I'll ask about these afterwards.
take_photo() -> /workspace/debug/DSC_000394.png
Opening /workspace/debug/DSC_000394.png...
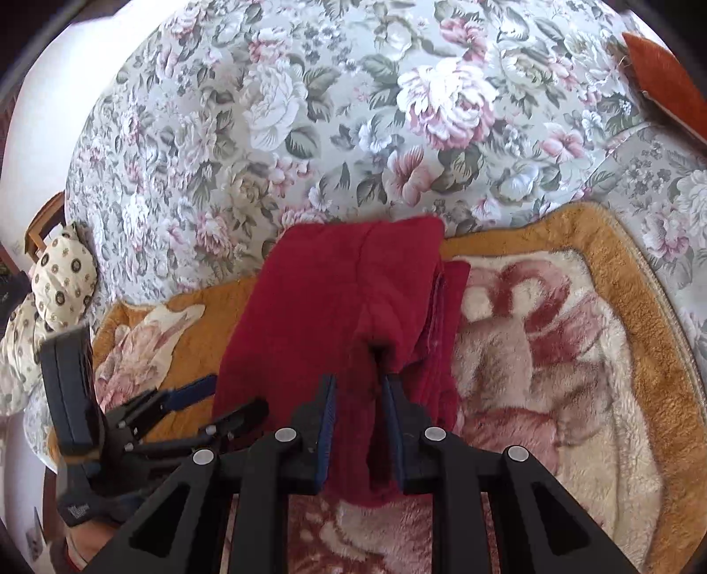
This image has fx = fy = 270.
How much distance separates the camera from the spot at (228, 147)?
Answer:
approximately 12.2 inches
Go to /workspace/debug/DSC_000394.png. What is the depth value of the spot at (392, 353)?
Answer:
approximately 4.7 inches
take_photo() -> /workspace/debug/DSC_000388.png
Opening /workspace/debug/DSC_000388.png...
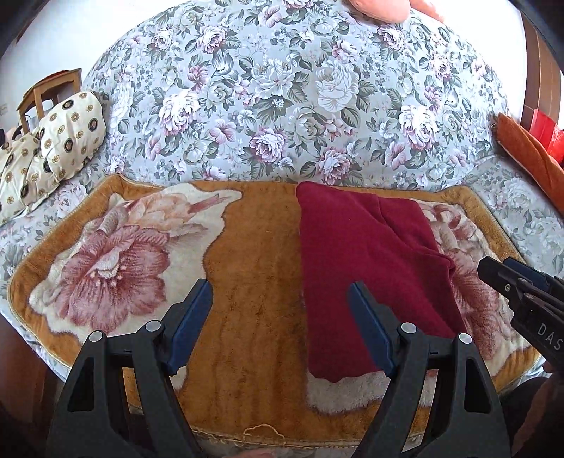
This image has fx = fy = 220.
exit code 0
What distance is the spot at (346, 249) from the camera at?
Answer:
approximately 8.8 inches
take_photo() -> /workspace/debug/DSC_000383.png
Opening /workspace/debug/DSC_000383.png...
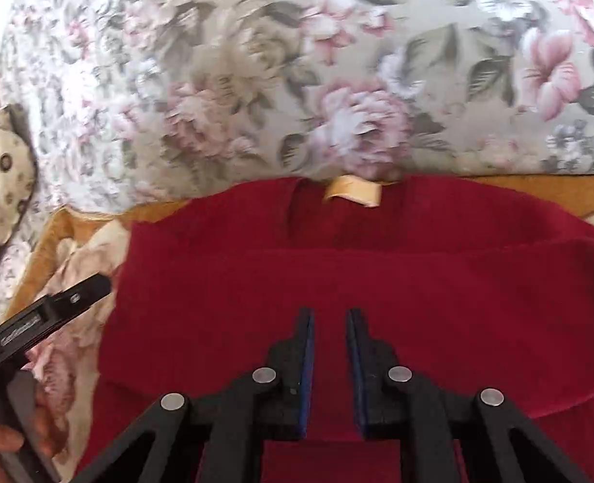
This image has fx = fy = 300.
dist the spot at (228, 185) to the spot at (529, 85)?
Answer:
approximately 12.0 inches
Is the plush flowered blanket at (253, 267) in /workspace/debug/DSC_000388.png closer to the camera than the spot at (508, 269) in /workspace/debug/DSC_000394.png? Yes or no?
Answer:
no
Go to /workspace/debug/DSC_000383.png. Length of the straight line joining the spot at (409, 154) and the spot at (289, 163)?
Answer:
approximately 4.3 inches
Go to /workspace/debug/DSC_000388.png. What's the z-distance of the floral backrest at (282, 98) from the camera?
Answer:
approximately 16.7 inches
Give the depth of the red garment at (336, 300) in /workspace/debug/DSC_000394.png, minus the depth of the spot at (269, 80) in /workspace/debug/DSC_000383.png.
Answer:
-2.5 inches
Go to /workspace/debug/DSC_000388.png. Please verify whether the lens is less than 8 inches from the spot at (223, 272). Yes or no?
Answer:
no
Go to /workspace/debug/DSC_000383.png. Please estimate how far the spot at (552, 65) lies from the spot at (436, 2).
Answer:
approximately 3.8 inches
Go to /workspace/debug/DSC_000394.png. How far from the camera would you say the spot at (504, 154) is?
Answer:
approximately 9.2 inches
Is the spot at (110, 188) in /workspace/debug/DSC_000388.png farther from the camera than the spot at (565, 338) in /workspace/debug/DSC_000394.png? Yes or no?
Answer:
yes
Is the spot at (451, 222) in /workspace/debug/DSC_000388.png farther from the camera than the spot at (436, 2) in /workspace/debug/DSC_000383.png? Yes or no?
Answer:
yes
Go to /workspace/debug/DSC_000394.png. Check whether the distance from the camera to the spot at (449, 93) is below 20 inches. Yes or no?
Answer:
yes
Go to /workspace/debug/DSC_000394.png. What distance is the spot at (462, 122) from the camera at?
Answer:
approximately 9.2 inches
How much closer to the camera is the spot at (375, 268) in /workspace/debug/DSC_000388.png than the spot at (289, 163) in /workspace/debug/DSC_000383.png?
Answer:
2.9 inches
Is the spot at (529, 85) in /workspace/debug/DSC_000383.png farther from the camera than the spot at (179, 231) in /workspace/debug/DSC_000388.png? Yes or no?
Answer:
no
